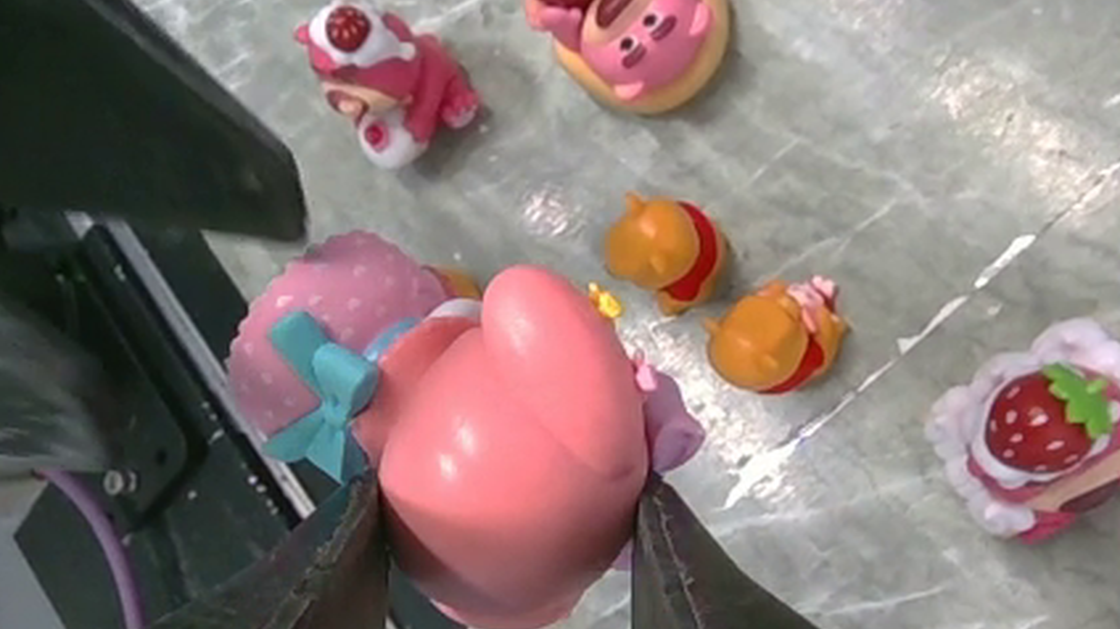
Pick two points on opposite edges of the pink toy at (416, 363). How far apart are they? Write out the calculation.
Real size ≈ 5.9 cm
Opposite edges: (302, 260), (622, 549)
Size in the image = √((622 - 302)² + (549 - 260)²) = 431 px
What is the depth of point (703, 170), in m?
0.319
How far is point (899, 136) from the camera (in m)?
0.292
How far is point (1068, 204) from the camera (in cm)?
27.1
